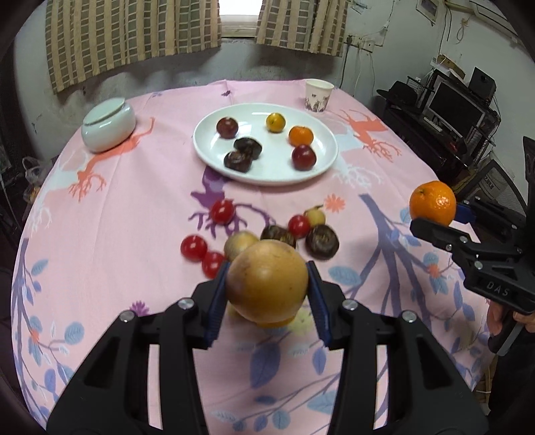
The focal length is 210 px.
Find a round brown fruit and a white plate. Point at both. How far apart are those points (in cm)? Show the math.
Round brown fruit: pixel (303, 157), depth ≈ 30.2 cm
White plate: pixel (274, 168), depth ≈ 32.3 cm
Difference in the image plane ≈ 4.7 cm
Depth difference = 32.3 - 30.2 = 2.1 cm
Straight-line distance = sqrt(difference in the image plane^2 + depth difference^2) = sqrt(4.7^2 + 2.1^2) = 5.1 cm
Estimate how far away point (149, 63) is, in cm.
68.0
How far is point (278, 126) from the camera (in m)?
0.37
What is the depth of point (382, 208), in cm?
30.0
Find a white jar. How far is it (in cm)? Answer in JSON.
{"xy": [110, 121], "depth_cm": 29.5}
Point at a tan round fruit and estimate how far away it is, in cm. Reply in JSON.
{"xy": [266, 283], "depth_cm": 9.0}
